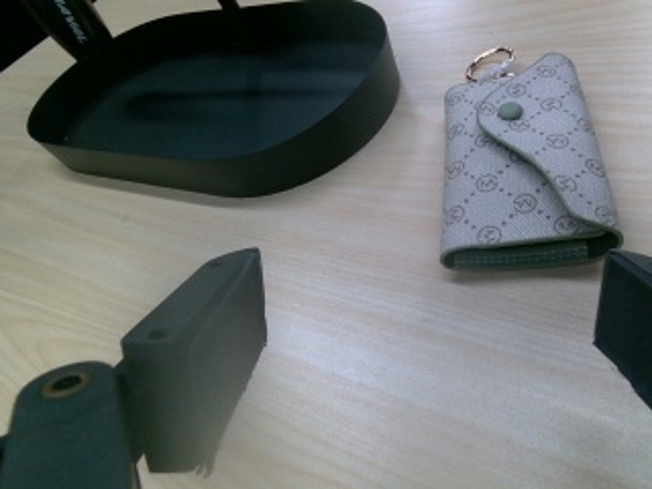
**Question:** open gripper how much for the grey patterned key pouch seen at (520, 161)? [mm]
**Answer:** 62 millimeters wide.

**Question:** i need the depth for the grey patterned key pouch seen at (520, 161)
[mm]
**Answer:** Estimated at 177 millimeters.

